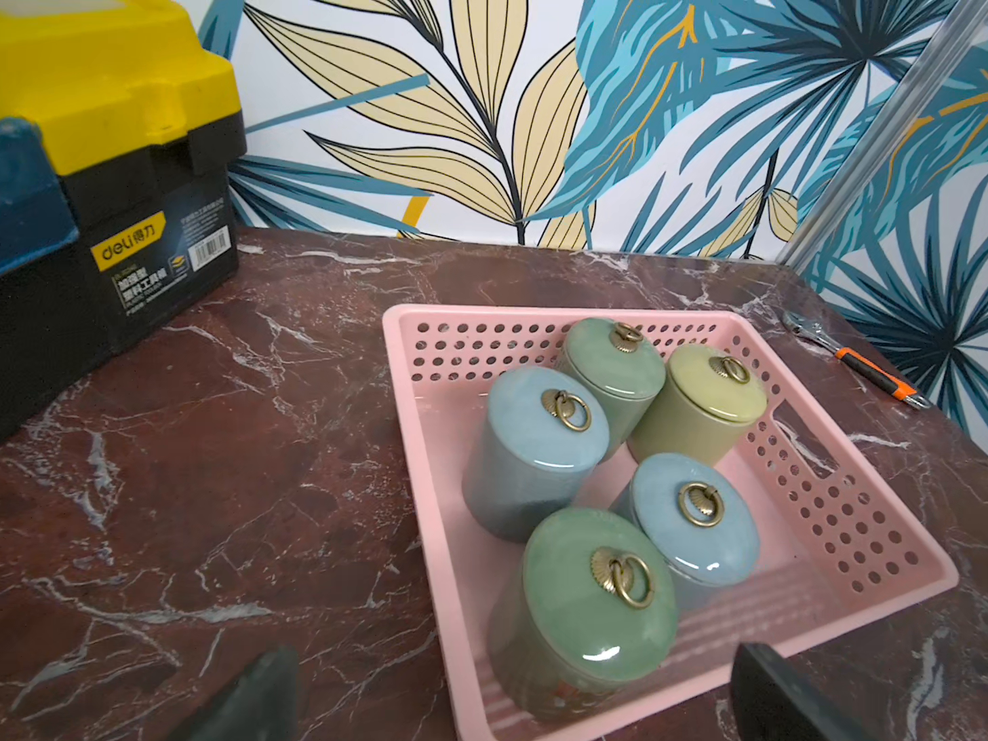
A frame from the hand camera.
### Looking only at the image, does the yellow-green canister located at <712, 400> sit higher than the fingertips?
Yes.

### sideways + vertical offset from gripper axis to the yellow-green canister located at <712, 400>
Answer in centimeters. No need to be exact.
14 cm right, 6 cm down.

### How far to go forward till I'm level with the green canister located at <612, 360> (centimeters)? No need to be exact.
24 cm.

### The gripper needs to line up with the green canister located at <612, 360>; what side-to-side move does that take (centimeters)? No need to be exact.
7 cm right.

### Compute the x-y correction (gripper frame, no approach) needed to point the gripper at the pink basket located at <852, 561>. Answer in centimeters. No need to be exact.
26 cm right, 17 cm down.

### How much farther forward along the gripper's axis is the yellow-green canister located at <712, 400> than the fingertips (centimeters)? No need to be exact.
24 cm.

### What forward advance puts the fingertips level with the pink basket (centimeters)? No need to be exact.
20 cm.

